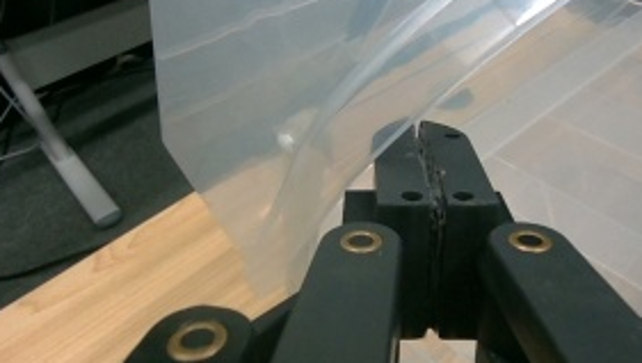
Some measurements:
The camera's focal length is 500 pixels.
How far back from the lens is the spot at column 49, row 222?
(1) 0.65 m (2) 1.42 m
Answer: (2)
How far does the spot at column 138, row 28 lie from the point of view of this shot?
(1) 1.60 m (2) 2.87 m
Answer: (1)
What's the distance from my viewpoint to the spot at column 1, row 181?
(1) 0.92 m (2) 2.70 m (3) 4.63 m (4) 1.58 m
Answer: (4)
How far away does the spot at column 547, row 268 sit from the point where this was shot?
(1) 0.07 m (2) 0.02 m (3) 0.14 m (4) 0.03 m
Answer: (1)
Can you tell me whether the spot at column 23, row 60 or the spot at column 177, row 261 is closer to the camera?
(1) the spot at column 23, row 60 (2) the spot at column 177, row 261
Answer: (2)
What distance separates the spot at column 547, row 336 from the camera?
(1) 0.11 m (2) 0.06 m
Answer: (2)
